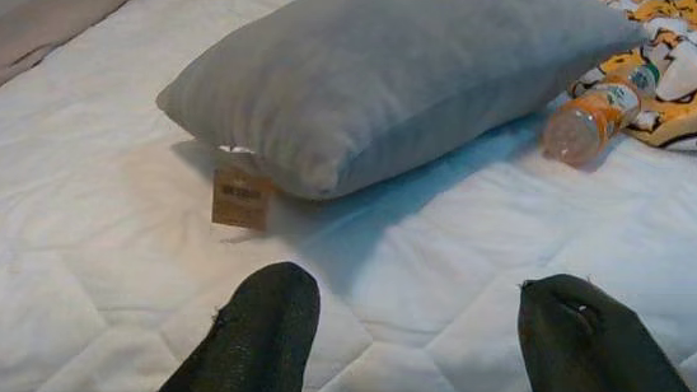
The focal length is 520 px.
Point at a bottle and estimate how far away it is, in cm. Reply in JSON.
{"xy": [583, 125], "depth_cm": 45.5}
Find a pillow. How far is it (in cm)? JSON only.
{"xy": [374, 74], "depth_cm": 36.8}
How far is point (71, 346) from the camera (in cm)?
36.4
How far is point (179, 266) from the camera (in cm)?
40.4
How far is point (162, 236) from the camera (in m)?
0.431
